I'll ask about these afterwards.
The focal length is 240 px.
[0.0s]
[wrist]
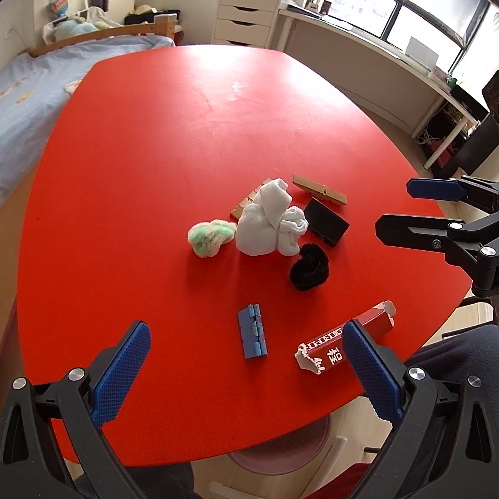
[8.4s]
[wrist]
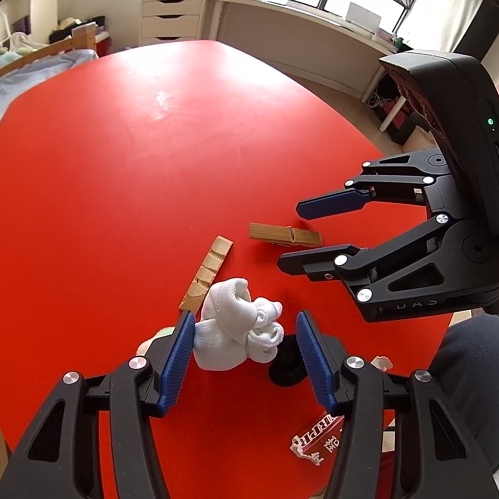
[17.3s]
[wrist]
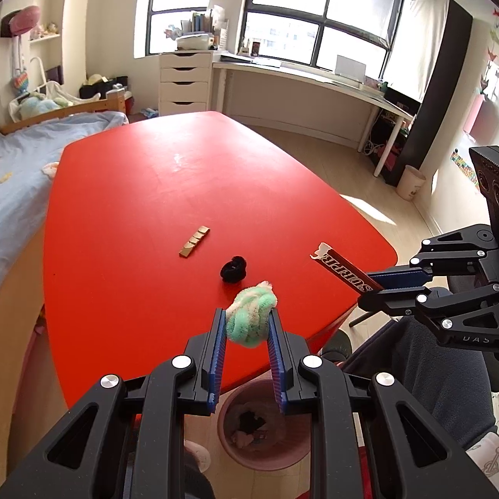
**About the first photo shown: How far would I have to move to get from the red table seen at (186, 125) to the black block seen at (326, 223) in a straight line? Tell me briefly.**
~193 millimetres

